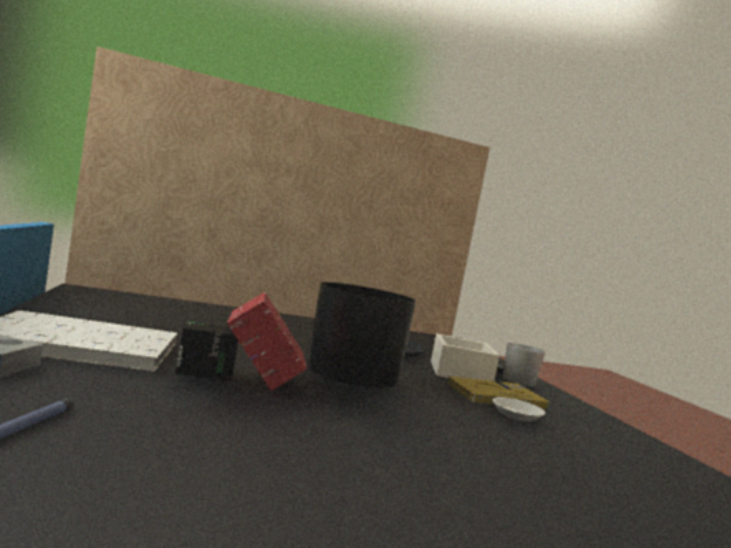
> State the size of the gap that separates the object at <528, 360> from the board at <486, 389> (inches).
2 inches
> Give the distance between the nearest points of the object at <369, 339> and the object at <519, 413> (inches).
5 inches
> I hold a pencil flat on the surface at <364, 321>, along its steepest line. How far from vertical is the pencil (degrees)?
1 degree
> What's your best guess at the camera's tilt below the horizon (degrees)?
4 degrees
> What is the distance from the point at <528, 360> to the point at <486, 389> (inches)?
6 inches
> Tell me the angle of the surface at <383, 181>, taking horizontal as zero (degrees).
90 degrees
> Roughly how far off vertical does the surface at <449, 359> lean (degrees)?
1 degree
